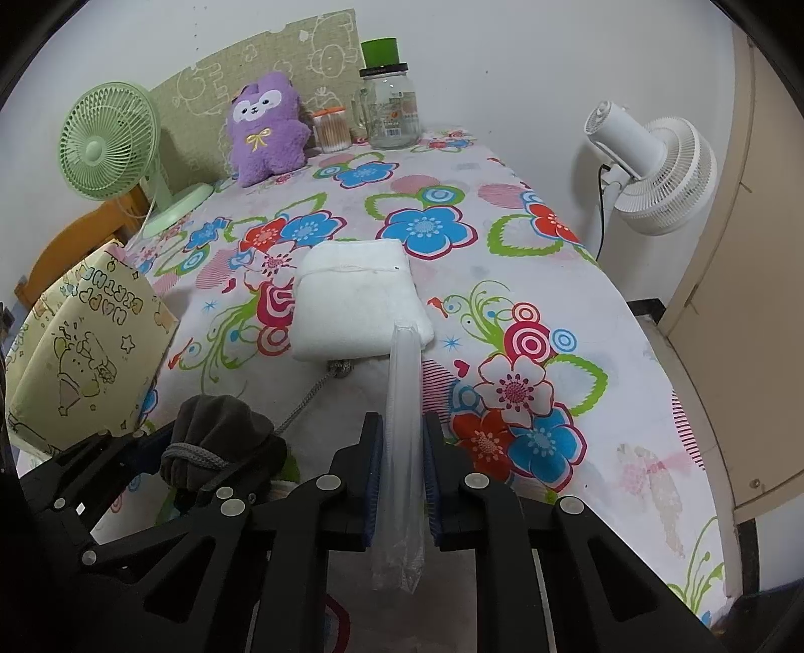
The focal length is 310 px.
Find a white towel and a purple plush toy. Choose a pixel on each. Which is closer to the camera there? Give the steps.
White towel: pixel (353, 291), depth ≈ 16.7 cm
Purple plush toy: pixel (269, 134), depth ≈ 37.5 cm
Compare the depths: 16.7 < 37.5
Closer: white towel
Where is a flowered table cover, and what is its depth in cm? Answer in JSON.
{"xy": [545, 379], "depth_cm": 14.6}
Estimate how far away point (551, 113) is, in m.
0.461
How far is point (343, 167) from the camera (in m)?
0.384
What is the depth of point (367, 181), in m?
0.331
